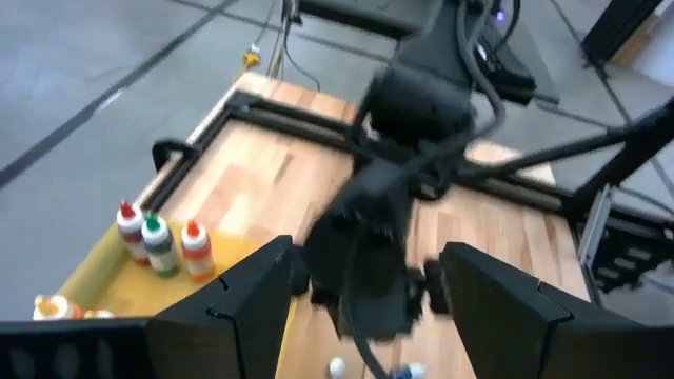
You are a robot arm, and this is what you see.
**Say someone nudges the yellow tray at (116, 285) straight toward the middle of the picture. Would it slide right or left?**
right

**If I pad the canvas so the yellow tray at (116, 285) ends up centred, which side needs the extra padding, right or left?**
left

